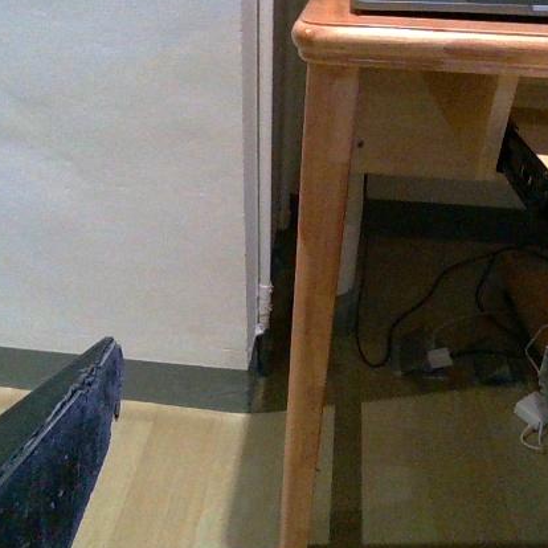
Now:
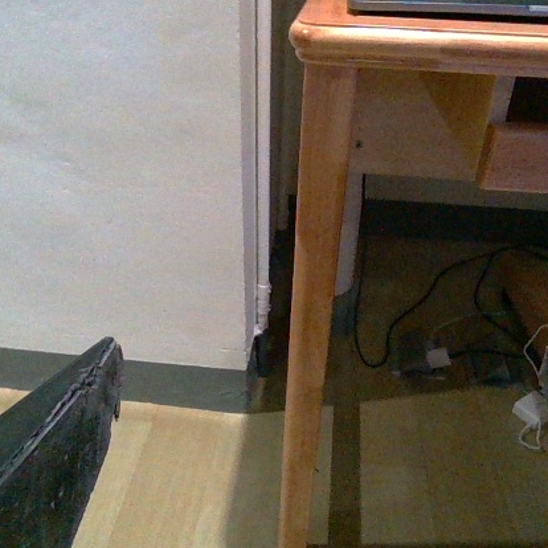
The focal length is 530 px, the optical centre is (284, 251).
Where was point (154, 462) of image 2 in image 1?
[155, 462]
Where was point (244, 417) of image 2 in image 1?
[245, 417]
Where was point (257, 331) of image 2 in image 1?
[258, 331]
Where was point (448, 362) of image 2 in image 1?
[449, 362]
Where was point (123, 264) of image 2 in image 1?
[125, 263]
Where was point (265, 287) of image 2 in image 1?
[266, 287]
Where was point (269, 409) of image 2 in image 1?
[270, 409]
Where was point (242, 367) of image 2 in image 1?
[244, 367]
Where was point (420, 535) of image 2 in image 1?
[421, 535]
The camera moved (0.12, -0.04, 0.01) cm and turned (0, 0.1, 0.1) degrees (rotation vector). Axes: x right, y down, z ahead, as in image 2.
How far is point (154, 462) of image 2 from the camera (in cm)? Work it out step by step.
Same point in image 1: (155, 462)
Lens distortion: small
Without the rotation = (155, 462) rotated by (0, -0.1, -0.1) degrees = (154, 462)
Disparity in x = 154 − 154 = 0 px, too small to triangulate
Depth by eye ≈ 91.9 cm
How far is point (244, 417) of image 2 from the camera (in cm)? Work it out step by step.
Same point in image 1: (245, 417)
Lens distortion: small
Without the rotation = (245, 417) rotated by (0, -0.1, -0.1) degrees = (244, 417)
Disparity in x = 244 − 244 = 0 px, too small to triangulate
Depth by eye ≈ 101.1 cm
